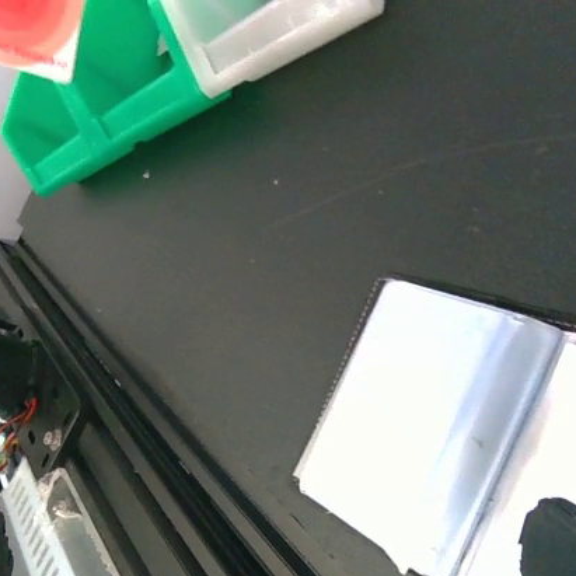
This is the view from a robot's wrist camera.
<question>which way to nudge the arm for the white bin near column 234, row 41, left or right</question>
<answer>left</answer>
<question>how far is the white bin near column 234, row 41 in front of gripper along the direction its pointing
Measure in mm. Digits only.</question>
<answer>288</answer>
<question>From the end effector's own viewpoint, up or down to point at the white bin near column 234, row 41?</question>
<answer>up</answer>
